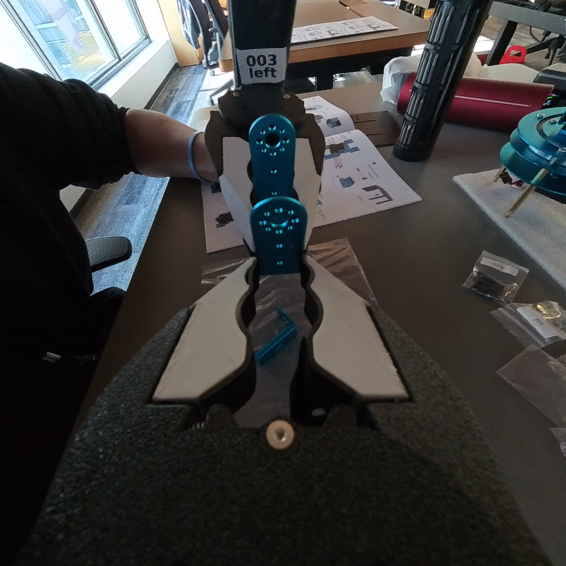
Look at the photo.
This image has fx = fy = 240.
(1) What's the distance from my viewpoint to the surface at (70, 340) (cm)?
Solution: 29
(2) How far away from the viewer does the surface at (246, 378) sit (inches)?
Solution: 3
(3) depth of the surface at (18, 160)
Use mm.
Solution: 273
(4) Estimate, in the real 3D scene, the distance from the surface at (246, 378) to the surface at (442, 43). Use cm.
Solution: 40
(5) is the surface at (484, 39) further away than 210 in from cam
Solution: No.
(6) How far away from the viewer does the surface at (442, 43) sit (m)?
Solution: 0.26
